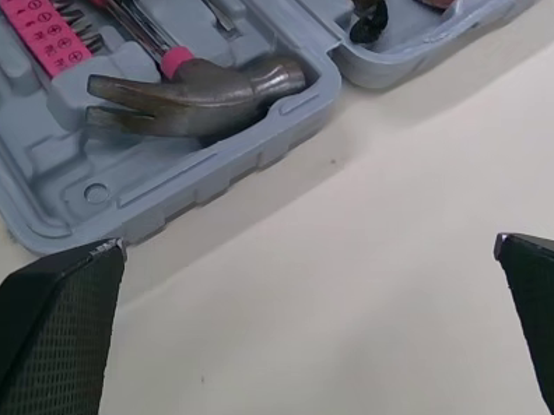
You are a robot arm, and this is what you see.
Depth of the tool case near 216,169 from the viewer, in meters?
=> 0.175
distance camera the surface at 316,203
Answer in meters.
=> 0.189
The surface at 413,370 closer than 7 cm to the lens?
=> no
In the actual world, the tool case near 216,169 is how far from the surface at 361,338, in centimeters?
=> 6.9
